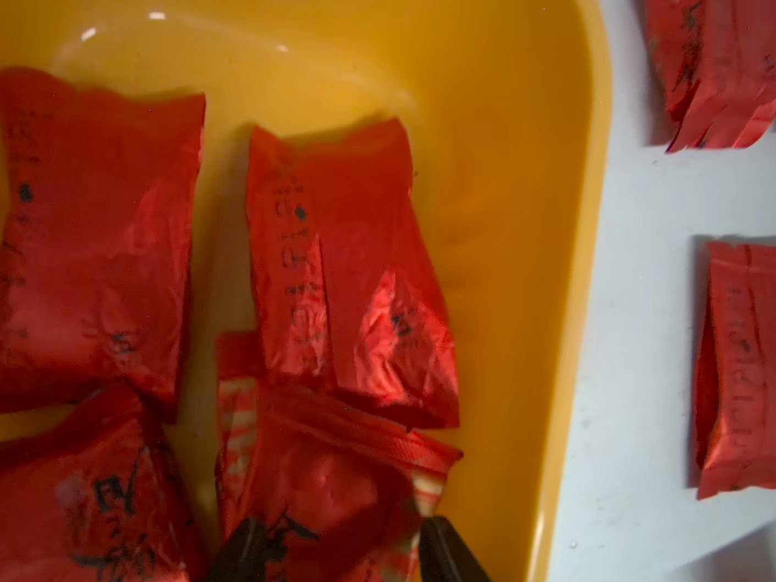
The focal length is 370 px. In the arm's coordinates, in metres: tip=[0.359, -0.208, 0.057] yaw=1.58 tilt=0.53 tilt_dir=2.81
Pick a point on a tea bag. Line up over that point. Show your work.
Tea bag: at (327, 486)
Going straight down, the gripper lands at: (346, 531)
Offset right in the image ~ -0.005 m
Offset up in the image ~ 0.012 m
Image right, in the arm's axes = (cos(yaw), sin(yaw)) = (cos(1.58), sin(1.58)) = (-0.009, 1.000)
Image up, in the arm's axes = (-sin(yaw), cos(yaw)) = (-1.000, -0.009)
Move = offset right * image right + offset up * image up = -0.005 * (-0.009, 1.000) + 0.012 * (-1.000, -0.009) = (-0.012, -0.005) m
Goal = tip + move = (0.359, -0.208) + (-0.012, -0.005) = (0.347, -0.213) m
Length of the move = sqrt((-0.012)**2 + (-0.005)**2) = 0.013 m
Lined up already (within 0.02 m)? 0.013 < 0.02, so yes
